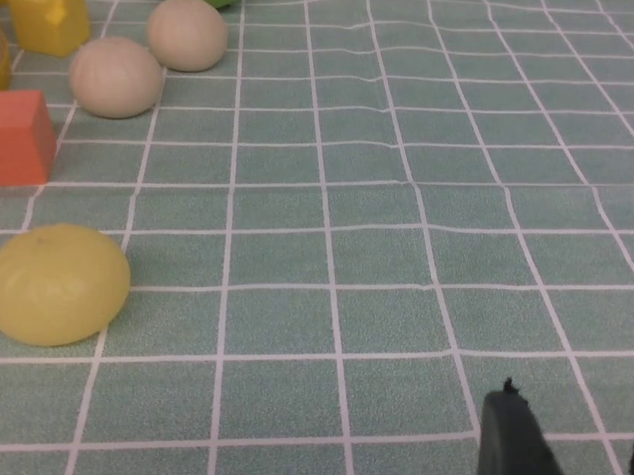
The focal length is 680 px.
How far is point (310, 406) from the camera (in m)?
0.254
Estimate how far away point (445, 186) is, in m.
0.357
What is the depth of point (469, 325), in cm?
28.4
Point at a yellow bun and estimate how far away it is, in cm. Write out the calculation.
Pixel: (54, 288)
Opposite edges: (55, 225), (55, 345)
Size in the image = 345 - 225 = 120 px
Physical size ≈ 4.7 cm
Distance = focal length · physical size / size in the image = 680 · 4.7 / 120 = 26.6 cm
